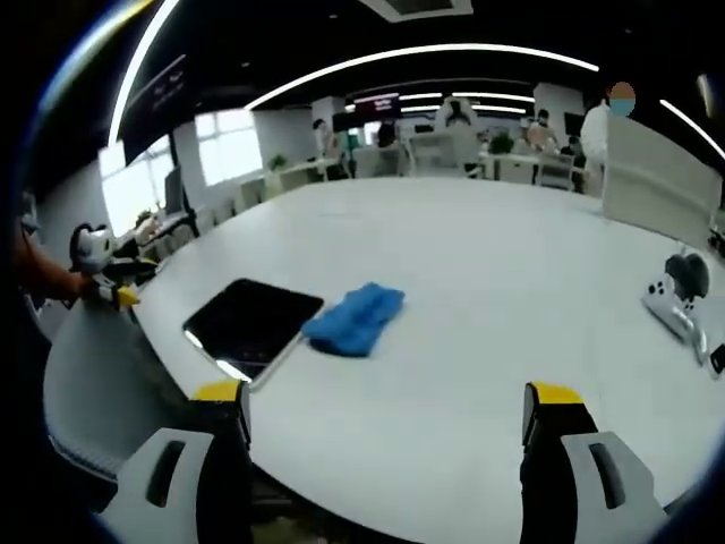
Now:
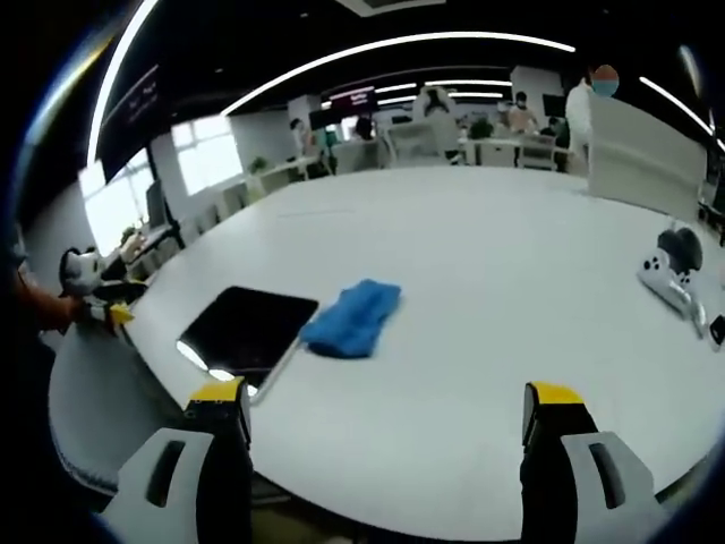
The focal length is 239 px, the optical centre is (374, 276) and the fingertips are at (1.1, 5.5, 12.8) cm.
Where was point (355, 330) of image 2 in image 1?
[356, 330]
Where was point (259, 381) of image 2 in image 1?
[260, 370]
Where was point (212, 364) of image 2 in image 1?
[215, 353]
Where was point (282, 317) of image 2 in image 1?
[287, 312]
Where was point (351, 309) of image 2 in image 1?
[354, 310]
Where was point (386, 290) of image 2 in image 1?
[390, 295]
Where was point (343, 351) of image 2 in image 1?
[344, 350]
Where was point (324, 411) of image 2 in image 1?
[319, 405]
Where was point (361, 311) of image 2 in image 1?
[363, 313]
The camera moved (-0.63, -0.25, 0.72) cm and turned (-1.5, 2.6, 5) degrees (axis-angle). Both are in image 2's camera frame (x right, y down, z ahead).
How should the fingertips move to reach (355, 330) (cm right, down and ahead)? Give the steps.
In image 1: (356, 330)
Lens distortion: small
Corrected for the turn = (356, 330) rotated by (1.5, -2.6, -5) degrees = (350, 325)
Disparity in x = 350 - 355 = -5 px, too small to triangulate
Depth ≈ 24.2 cm
Right of the camera ≈ -2.0 cm
Down from the camera ≈ 5.6 cm
Offset = (right, down, depth) - fingertips = (-2.0, 5.6, 24.2) - (1.1, 5.5, 12.8) = (-3.1, 0.1, 11.4) cm
If I closed now, would that point be between the fingertips? no
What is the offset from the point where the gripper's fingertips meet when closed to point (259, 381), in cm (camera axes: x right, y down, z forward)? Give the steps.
In image 1: (260, 370)
Lens distortion: too large to triangulate
Depth ≈ 21.3 cm
Right of the camera ≈ -12.1 cm
Down from the camera ≈ 11.1 cm
Offset = (right, down, depth) - fingertips = (-12.1, 11.1, 21.3) - (1.1, 5.5, 12.8) = (-13.2, 5.6, 8.5) cm
If I closed now, would that point be between the fingertips? no
